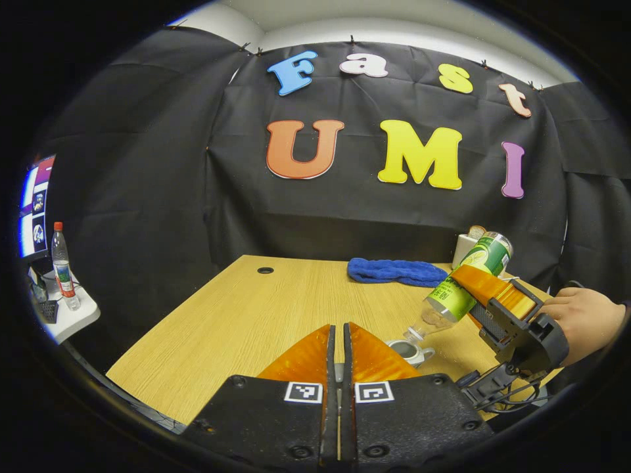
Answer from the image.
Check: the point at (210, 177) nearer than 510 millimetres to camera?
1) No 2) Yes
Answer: 1) No
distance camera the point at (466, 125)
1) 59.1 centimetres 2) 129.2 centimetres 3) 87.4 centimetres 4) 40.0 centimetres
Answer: 1) 59.1 centimetres
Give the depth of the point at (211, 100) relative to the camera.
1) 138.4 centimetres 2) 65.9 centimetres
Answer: 2) 65.9 centimetres
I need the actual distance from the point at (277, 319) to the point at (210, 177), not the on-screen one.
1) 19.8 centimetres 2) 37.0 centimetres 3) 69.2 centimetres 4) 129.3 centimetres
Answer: 3) 69.2 centimetres
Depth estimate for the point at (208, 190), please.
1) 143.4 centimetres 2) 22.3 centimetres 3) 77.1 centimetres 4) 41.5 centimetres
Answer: 3) 77.1 centimetres
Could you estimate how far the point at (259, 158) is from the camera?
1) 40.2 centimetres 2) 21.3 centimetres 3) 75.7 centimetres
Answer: 3) 75.7 centimetres
